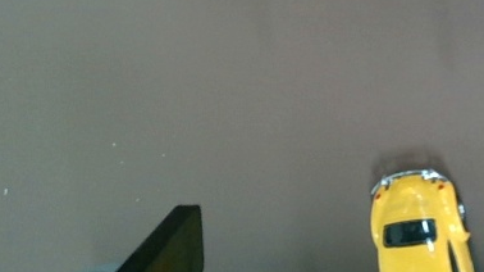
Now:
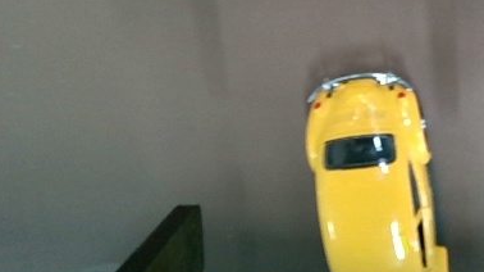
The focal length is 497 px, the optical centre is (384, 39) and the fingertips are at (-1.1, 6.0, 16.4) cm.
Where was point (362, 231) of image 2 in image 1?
out of view
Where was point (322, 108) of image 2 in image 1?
[381, 198]
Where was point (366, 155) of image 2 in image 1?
[417, 236]
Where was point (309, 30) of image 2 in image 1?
[370, 137]
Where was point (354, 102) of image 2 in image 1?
[405, 193]
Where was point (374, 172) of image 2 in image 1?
[422, 249]
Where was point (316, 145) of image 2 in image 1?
[378, 228]
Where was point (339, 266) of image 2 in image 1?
out of view
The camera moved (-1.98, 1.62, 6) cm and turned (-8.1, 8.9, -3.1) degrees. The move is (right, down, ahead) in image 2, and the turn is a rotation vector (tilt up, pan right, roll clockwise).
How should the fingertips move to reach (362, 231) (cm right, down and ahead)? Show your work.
Match in image 1: out of view, so can't triangulate
Estimated depth ≈ 16.6 cm
Right of the camera = (x - centre x) · depth / focal length = (362 - 384) · 16.6 / 497 = -0.7 cm
Down from the camera = (y - centre y) · depth / focal length = (231 - 39) · 16.6 / 497 = 6.4 cm
Offset = (right, down, depth) - fingertips = (-0.7, 6.4, 16.6) - (-1.1, 6.0, 16.4) = (0.4, 0.4, 0.2) cm
Between the fingers? yes
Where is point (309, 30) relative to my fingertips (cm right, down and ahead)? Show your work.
Match in image 1: (370, 137)
Lens distortion: small
Without the rotation = (370, 137) rotated by (8.1, -8.9, 3.1) degrees = (289, 63)
Disparity in y = 63 - 30 = 33 px
Pixels from centre = 63 - 39 = 24 px
Depth = (focal length · move down - pixels from centre · move ahead) / disparity = (497 · 1.62 - 24 · 6) / 33 = (805.14 - 144) / 33 = 661.14 / 33 = 20.0 cm
Right of the camera = (x - centre x) · depth / focal length = (309 - 384) · 20.0 / 497 = -3.0 cm
Down from the camera = (y - centre y) · depth / focal length = (30 - 39) · 20.0 / 497 = -0.4 cm
Offset = (right, down, depth) - fingertips = (-3.0, -0.4, 20.0) - (-1.1, 6.0, 16.4) = (-1.9, -6.4, 3.6) cm
Between the fingers? no
